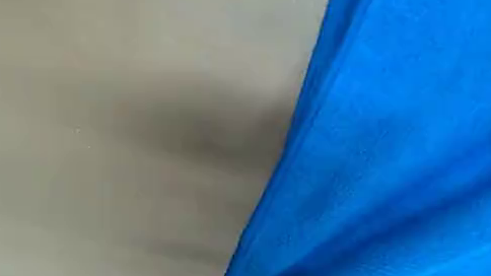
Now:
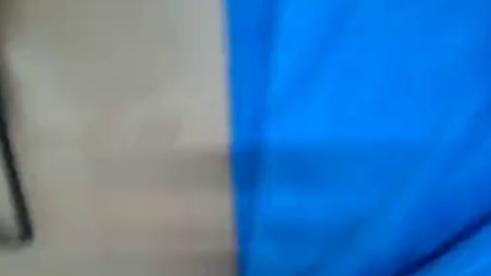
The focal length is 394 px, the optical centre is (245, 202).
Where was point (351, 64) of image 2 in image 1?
out of view
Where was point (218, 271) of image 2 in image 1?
[265, 92]
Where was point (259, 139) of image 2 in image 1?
out of view
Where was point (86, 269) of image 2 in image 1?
[81, 40]
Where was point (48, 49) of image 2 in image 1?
out of view
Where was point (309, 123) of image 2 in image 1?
out of view
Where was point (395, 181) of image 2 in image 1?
out of view
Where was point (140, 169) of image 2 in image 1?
out of view
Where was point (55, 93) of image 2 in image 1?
out of view
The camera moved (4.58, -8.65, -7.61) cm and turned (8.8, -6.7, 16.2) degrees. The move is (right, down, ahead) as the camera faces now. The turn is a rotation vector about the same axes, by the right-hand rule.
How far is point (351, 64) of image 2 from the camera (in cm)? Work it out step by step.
Same point in image 1: out of view, so can't triangulate
Depth ≈ 25.2 cm
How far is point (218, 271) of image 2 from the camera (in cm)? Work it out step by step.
Same point in image 1: (265, 92)
Lens distortion: small
Without the rotation = (265, 92) rotated by (-8.8, 6.7, -16.2) degrees = (287, 146)
Shift in y = 146 − 271 = -125 px
Pixels from centre = 146 − 202 = -56 px
Depth = (focal length × move down − pixels from centre × move ahead) / shift = (394 × (-8.65) − (-56) × (-7.61)) / (-125) = (-3408.1 − 426.16) / (-125) = -3834.26 / (-125) = 30.7 cm
